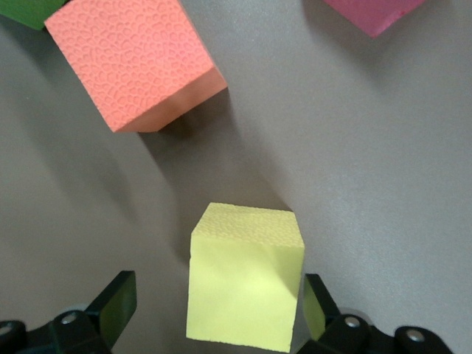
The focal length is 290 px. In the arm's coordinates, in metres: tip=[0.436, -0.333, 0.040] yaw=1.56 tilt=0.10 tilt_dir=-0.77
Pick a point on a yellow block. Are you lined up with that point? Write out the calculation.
Yellow block: pixel (247, 280)
Where the gripper would land: (220, 288)
Error right in the image ≈ 0.017 m
Error up in the image ≈ 0.012 m
Image right, in the arm's axes = (cos(yaw), sin(yaw)) = (cos(1.56), sin(1.56)) = (0.011, 1.000)
Image up, in the arm's axes = (-sin(yaw), cos(yaw)) = (-1.000, 0.011)
Move = error right · image right + error up · image up = 0.017 · (0.011, 1.000) + 0.012 · (-1.000, 0.011) = (-0.012, 0.017) m
Target = tip + move = (0.436, -0.333) + (-0.012, 0.017) = (0.424, -0.316) m
Length of the move = √((-0.012)² + 0.017²) = 0.021 m
Lined up (within 0.02 m)? 0.021 ≥ 0.02, so no
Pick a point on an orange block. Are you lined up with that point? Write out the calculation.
Orange block: pixel (136, 59)
Where the gripper would land: (220, 288)
Error right in the image ≈ -0.032 m
Error up in the image ≈ 0.123 m
Image right, in the arm's axes = (cos(yaw), sin(yaw)) = (cos(1.56), sin(1.56)) = (0.011, 1.000)
Image up, in the arm's axes = (-sin(yaw), cos(yaw)) = (-1.000, 0.011)
Move = error right · image right + error up · image up = -0.032 · (0.011, 1.000) + 0.123 · (-1.000, 0.011) = (-0.123, -0.031) m
Target = tip + move = (0.436, -0.333) + (-0.123, -0.031) = (0.313, -0.364) m
Length of the move = √((-0.123)² + (-0.031)²) = 0.127 m
Lined up (within 0.02 m)? 0.127 ≥ 0.02, so no
